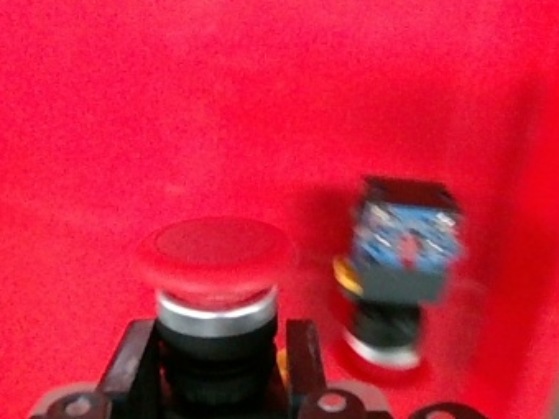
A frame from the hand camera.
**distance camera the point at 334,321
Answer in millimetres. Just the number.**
279

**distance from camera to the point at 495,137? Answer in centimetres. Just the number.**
24.3

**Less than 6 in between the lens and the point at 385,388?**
no

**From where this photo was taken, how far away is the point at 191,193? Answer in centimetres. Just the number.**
25.4

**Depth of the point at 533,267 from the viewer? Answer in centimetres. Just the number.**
24.6

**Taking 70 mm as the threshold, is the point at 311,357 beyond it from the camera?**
yes

